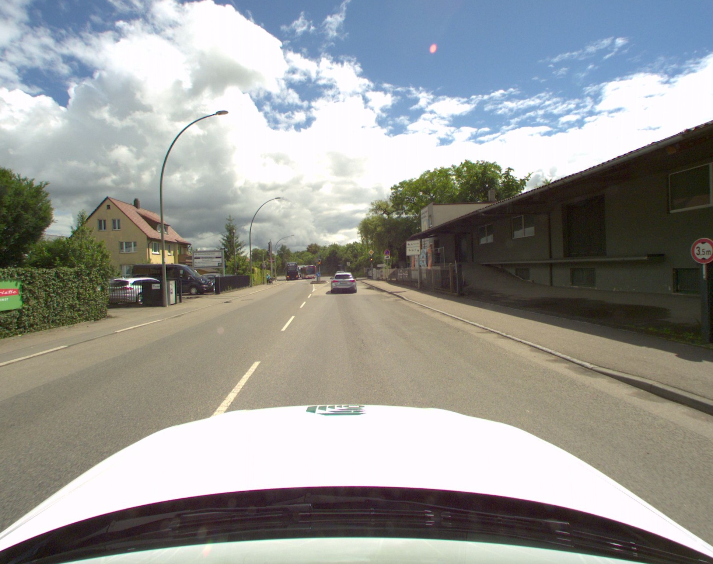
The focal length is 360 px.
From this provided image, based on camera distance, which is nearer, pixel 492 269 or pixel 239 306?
pixel 239 306

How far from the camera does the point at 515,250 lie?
73.9 ft

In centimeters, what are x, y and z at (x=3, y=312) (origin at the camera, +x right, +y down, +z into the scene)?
(-958, 83, 901)

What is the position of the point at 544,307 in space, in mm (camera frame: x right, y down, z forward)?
(6053, 796, 12163)

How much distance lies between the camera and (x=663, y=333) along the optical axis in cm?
736

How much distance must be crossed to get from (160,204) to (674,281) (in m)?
21.3

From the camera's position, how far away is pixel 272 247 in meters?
75.2

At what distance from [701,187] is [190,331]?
15855 mm

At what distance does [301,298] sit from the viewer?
2043 cm

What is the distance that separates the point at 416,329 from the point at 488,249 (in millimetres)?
18760

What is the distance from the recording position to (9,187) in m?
8.63

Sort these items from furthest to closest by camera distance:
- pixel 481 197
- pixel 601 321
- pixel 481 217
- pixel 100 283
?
pixel 481 197 > pixel 481 217 > pixel 100 283 > pixel 601 321

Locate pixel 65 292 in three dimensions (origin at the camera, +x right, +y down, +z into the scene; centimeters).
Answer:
(-946, 33, 1091)

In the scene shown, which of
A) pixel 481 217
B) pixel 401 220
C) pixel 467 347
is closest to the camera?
pixel 467 347

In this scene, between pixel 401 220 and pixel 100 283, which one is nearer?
pixel 100 283

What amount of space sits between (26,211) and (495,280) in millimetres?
21365

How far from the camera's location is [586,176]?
11.1m

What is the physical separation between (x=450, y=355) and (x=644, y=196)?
11706mm

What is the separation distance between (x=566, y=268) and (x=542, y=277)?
202 centimetres

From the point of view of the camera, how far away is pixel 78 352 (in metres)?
7.59

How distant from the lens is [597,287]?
16.0 metres

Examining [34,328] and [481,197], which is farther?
[481,197]

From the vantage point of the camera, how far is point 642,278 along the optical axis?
45.1 feet
